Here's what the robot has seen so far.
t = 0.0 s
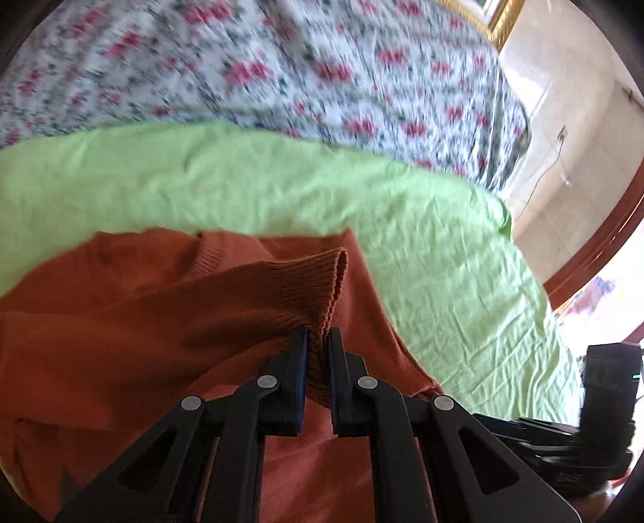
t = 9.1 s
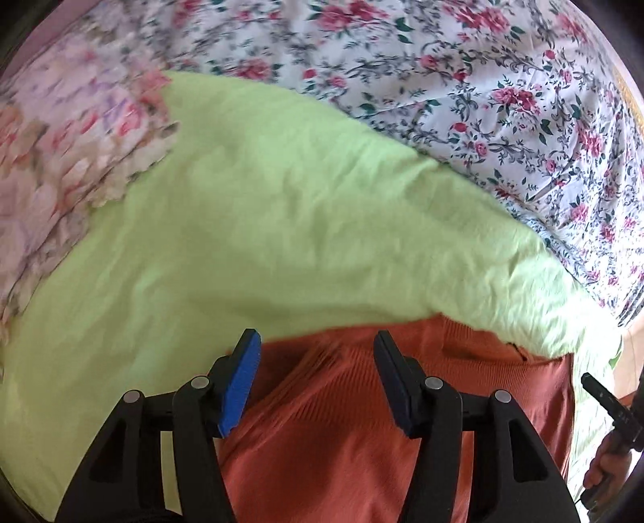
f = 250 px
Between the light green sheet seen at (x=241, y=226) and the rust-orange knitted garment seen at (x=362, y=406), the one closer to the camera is the rust-orange knitted garment.
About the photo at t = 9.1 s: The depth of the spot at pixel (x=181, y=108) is 0.19 m.
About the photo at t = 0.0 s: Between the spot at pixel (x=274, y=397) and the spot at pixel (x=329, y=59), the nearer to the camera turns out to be the spot at pixel (x=274, y=397).
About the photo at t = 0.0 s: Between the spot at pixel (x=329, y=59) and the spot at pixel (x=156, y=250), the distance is 0.28 m.
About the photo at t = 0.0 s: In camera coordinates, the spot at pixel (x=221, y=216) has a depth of 0.27 m.
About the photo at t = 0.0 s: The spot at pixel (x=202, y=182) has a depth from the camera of 0.26 m.
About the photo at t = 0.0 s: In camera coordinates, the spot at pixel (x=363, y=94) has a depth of 0.24 m.
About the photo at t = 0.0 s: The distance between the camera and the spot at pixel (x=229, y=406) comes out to 0.07 m.
